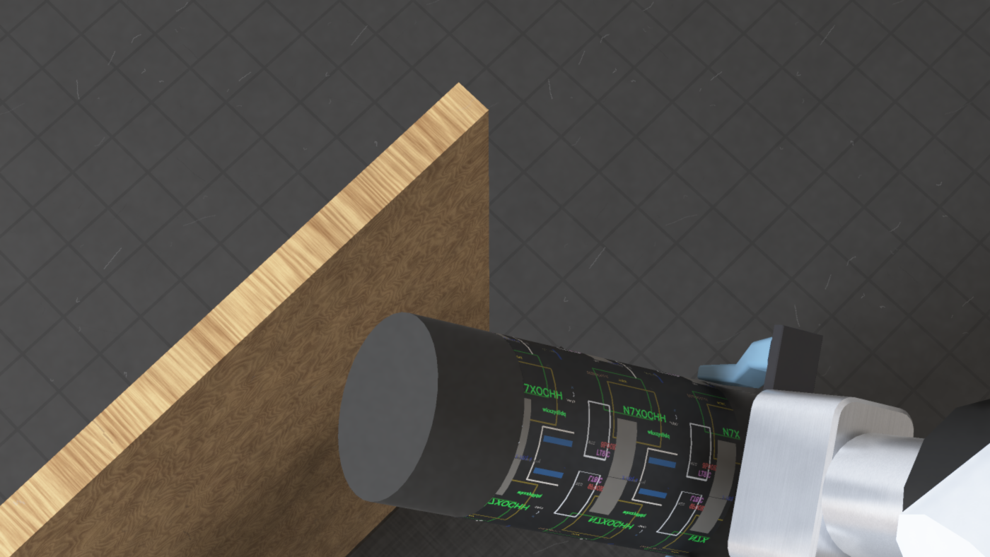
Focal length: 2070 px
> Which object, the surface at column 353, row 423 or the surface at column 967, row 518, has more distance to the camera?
surface at column 353, row 423
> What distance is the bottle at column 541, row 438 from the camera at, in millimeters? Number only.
810
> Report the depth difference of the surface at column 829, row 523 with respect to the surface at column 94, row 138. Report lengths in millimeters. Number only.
-1436
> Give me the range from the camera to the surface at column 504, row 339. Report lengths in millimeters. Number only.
829
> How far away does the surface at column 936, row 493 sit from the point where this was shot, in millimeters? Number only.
676
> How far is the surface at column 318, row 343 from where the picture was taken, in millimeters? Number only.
1046
